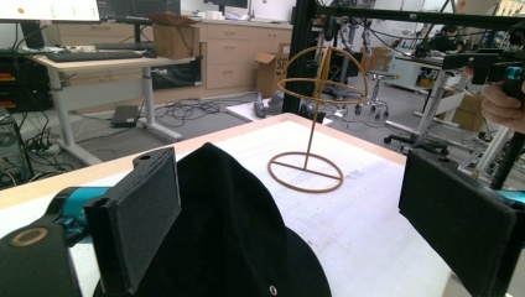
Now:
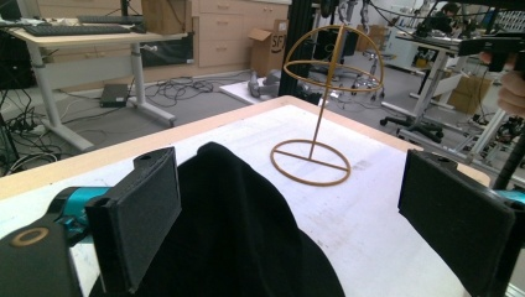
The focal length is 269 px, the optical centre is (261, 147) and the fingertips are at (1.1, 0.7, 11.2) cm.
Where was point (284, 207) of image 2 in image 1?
[269, 199]
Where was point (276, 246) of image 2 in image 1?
[262, 233]
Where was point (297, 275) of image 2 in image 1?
[282, 261]
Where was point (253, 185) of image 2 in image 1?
[240, 177]
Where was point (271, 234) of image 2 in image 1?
[257, 222]
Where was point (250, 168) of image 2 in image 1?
[237, 163]
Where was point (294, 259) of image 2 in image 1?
[278, 246]
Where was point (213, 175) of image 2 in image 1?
[205, 168]
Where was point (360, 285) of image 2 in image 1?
[346, 279]
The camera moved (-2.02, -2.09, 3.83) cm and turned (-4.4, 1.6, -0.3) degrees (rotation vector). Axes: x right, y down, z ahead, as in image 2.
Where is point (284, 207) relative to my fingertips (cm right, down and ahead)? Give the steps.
Same point in image 1: (269, 199)
Lens distortion: small
Without the rotation = (269, 199) rotated by (4.4, -1.6, 0.3) degrees = (261, 178)
Shift in y = 178 - 207 = -29 px
Pixels from centre = 178 - 147 = 31 px
Depth = (focal length * move down - pixels from centre * move ahead) / shift = (269 * (-2.09) - 31 * 3.83) / (-29) = (-562.21 - 118.73) / (-29) = -680.94 / (-29) = 23.5 cm
Right of the camera = (x - centre x) * depth / focal length = (284 - 261) * 23.5 / 269 = 2.0 cm
Down from the camera = (y - centre y) * depth / focal length = (207 - 147) * 23.5 / 269 = 5.2 cm
Offset = (right, down, depth) - fingertips = (2.0, 5.2, 23.5) - (1.1, 0.7, 11.2) = (0.9, 4.5, 12.3) cm
Between the fingers? no
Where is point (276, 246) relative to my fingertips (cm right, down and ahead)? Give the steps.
Same point in image 1: (262, 233)
Lens distortion: small
Without the rotation = (262, 233) rotated by (4.4, -1.6, 0.3) degrees = (254, 211)
Shift in y = 211 - 246 = -35 px
Pixels from centre = 211 - 147 = 64 px
Depth = (focal length * move down - pixels from centre * move ahead) / shift = (269 * (-2.09) - 64 * 3.83) / (-35) = (-562.21 - 245.12) / (-35) = -807.33 / (-35) = 23.1 cm
Right of the camera = (x - centre x) * depth / focal length = (276 - 261) * 23.1 / 269 = 1.3 cm
Down from the camera = (y - centre y) * depth / focal length = (246 - 147) * 23.1 / 269 = 8.5 cm
Offset = (right, down, depth) - fingertips = (1.3, 8.5, 23.1) - (1.1, 0.7, 11.2) = (0.2, 7.8, 11.9) cm
Between the fingers? no
